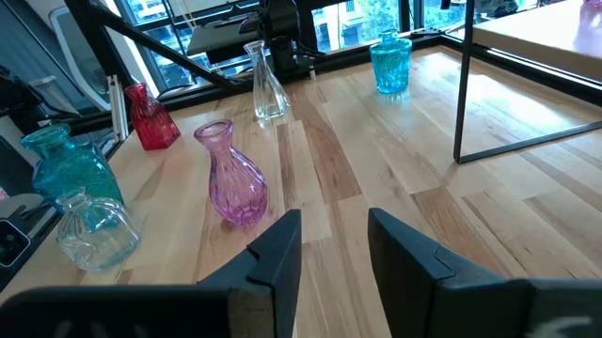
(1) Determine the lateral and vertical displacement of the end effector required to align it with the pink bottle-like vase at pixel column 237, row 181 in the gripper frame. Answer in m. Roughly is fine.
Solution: To center the pink bottle-like vase at pixel column 237, row 181 on the tool axis, the gripper moves 0.08 metres to the left and 0.06 metres down.
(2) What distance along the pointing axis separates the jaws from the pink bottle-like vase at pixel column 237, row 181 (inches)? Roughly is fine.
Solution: The approach depth from the fingertips to the pink bottle-like vase at pixel column 237, row 181 is about 7 inches.
